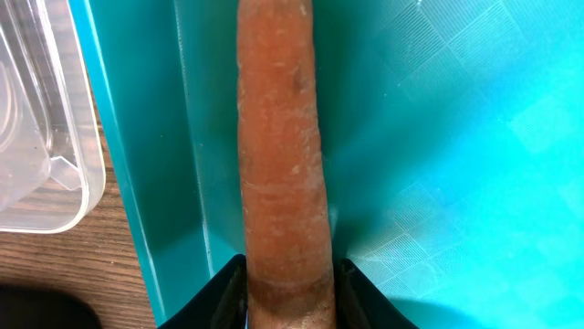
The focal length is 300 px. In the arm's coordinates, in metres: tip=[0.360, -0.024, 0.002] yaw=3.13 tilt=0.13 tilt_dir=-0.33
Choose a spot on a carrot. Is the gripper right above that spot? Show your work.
Carrot: pixel (290, 281)
Spot straight below the gripper: (290, 270)
Error right in the picture ~ 0.002 m
Error up in the picture ~ 0.011 m, after correcting for the viewing angle (in raw pixels, the point is below the landing spot)
Picture right, in the arm's axes = (cos(yaw), sin(yaw)) = (cos(3.13), sin(3.13)) = (-1.000, 0.012)
Picture up, in the arm's axes = (-sin(yaw), cos(yaw)) = (-0.012, -1.000)
Move = error right * picture right + error up * picture up = 0.002 * (-1.000, 0.012) + 0.011 * (-0.012, -1.000) = (-0.002, -0.011) m
Goal = tip + move = (0.360, -0.024) + (-0.002, -0.011) = (0.358, -0.035) m
Length of the move = sqrt((-0.002)**2 + (-0.011)**2) = 0.011 m
Lined up (within 0.02 m)? 0.011 < 0.02, so yes
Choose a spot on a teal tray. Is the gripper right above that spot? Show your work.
Teal tray: pixel (451, 77)
Spot straight below the gripper: (290, 270)
Error right in the picture ~ 0.037 m
Error up in the picture ~ 0.060 m
Picture right, in the arm's axes = (cos(yaw), sin(yaw)) = (cos(3.13), sin(3.13)) = (-1.000, 0.012)
Picture up, in the arm's axes = (-sin(yaw), cos(yaw)) = (-0.012, -1.000)
Move = error right * picture right + error up * picture up = 0.037 * (-1.000, 0.012) + 0.060 * (-0.012, -1.000) = (-0.038, -0.060) m
Goal = tip + move = (0.360, -0.024) + (-0.038, -0.060) = (0.322, -0.084) m
Length of the move = sqrt((-0.038)**2 + (-0.060)**2) = 0.071 m
Lined up (within 0.02 m)? 0.071 >= 0.02, so no
